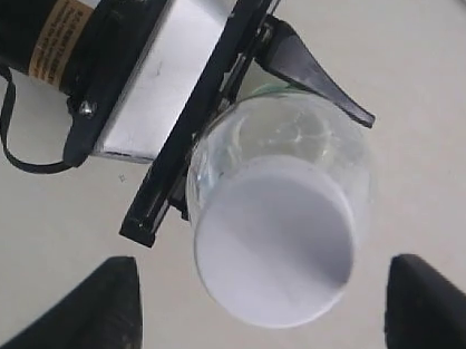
**How much more forward travel do the fingers need to be level with the bottle cap at pixel <277, 245>, in mm?**
19 mm along the approach axis.

**how much left or right till im lined up with the bottle cap at pixel <277, 245>
I need it in mm.**
Roughly 3 mm to the right for the bottle cap at pixel <277, 245>.

**How far up or down in the gripper frame must the TCP shift to be aligned with the bottle cap at pixel <277, 245>, in mm?**
Moving 1 mm up aligns it.

